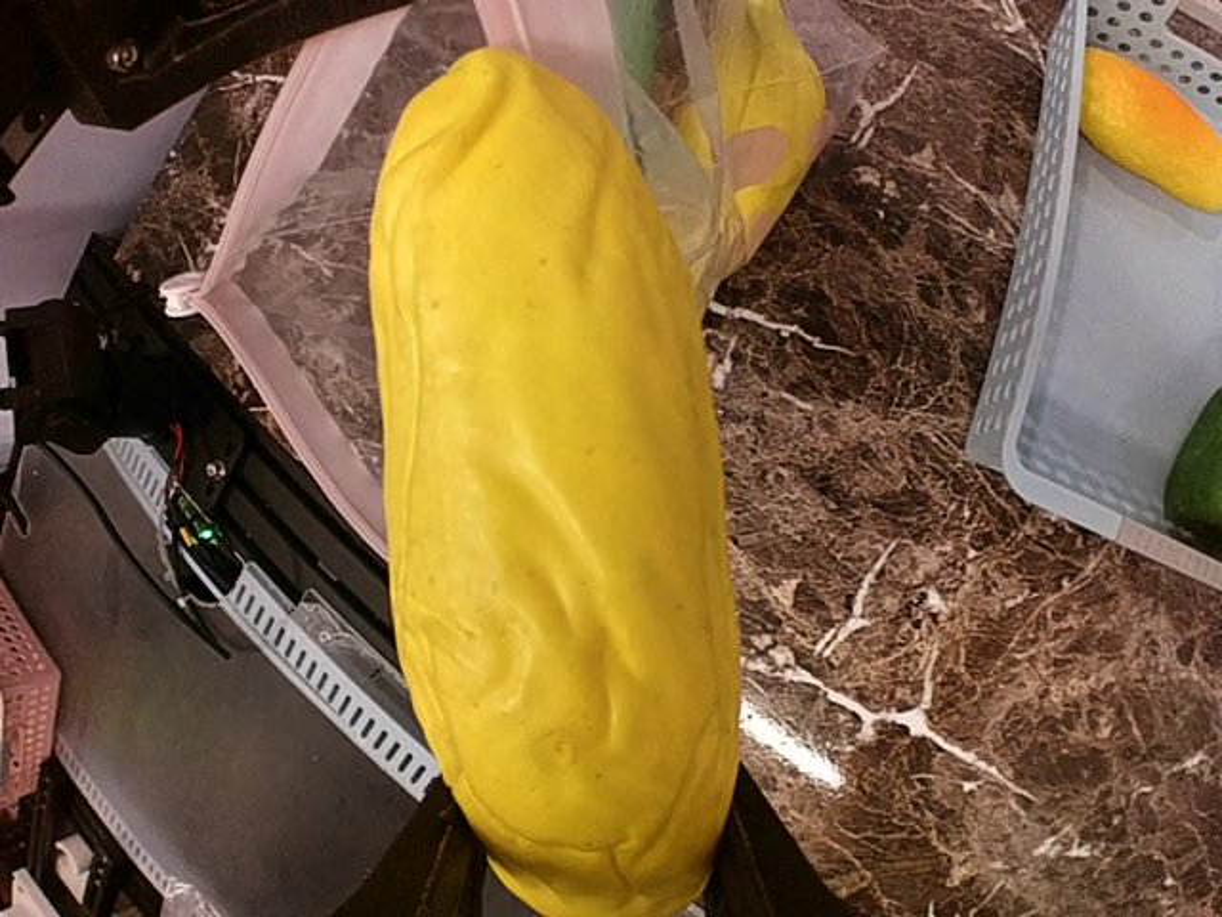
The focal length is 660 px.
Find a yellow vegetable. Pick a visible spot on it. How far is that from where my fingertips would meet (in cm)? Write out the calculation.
Where the fingertips would meet: pixel (595, 791), depth ≈ 9.4 cm
Yellow vegetable: pixel (562, 593), depth ≈ 6.1 cm
Forward = object depth - fingertip depth = 6.1 - 9.4 = -3.3 cm
Right of the fingertips ≈ -0.3 cm
Down from the fingertips ≈ -3.9 cm
Straight-line distance = √(forward² + right² + down²) = √((-3.3)² + (-0.3)² + (-3.9)²) = 5.1 cm
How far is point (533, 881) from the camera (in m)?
0.068
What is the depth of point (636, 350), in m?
0.065
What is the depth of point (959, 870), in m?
0.290
